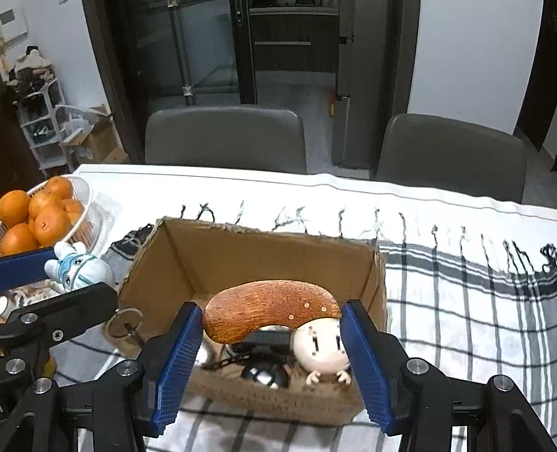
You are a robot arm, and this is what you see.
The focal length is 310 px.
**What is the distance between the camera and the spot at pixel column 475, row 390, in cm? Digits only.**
6.8

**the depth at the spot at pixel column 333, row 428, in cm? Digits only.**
28.9

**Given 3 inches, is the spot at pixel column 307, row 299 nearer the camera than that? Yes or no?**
no

